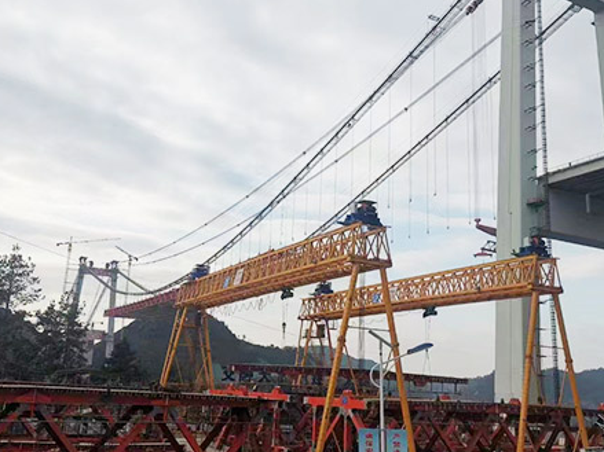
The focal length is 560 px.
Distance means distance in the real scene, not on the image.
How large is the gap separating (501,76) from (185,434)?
46.8 meters

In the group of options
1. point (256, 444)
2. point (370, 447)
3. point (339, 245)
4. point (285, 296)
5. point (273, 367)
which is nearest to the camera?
point (370, 447)

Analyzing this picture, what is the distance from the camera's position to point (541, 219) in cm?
5184

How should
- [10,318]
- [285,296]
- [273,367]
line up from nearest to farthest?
[285,296]
[273,367]
[10,318]

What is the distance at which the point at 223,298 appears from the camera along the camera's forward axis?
47028mm

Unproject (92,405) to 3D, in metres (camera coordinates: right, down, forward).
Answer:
(-8.73, 7.53, 23.23)

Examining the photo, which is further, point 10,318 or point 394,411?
point 10,318

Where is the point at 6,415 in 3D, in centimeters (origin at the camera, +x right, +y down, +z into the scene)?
(-1166, 749, 2191)

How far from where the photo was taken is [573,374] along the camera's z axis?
115 ft

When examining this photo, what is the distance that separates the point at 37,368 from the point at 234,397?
51.9m

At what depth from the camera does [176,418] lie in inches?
968

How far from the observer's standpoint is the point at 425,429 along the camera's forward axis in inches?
1415

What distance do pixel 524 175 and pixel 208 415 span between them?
3761 cm

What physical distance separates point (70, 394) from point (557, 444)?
45298 millimetres

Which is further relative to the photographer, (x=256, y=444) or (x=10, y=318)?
(x=10, y=318)

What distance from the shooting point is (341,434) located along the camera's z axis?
112 ft

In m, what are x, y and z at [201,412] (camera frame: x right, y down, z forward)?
(-5.51, 10.27, 30.61)

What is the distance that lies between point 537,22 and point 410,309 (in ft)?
113

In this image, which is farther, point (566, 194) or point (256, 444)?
point (566, 194)

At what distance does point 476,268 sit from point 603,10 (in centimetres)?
4264

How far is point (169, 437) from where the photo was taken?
25.3m

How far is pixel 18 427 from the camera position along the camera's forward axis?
36.5 metres

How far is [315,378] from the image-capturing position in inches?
2165
